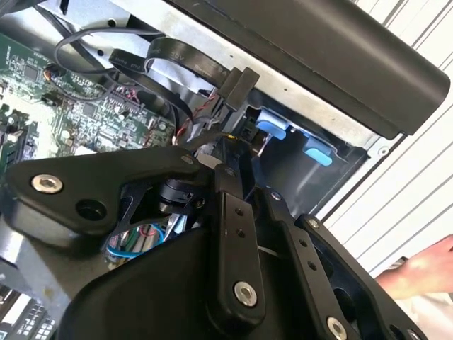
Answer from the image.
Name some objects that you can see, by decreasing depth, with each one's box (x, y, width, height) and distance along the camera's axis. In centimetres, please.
1. green circuit board: [0, 35, 174, 140]; 28.9 cm
2. black flat cable: [109, 49, 84, 72]; 13.8 cm
3. black flat cable: [144, 38, 86, 51]; 9.5 cm

